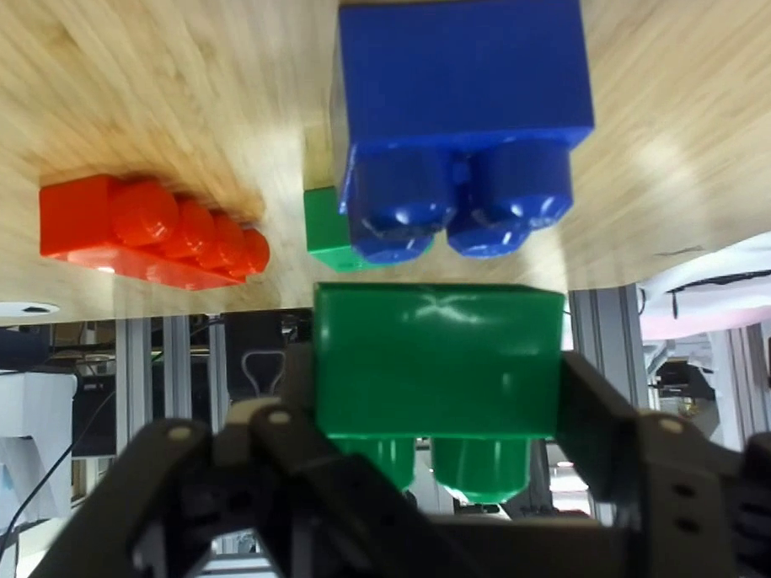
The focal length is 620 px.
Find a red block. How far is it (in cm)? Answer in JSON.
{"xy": [131, 232], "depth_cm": 26.8}
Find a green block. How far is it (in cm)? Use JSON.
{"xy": [438, 352], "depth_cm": 15.0}
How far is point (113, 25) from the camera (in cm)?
16.3
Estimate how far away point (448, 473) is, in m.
0.16
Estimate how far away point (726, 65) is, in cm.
20.2
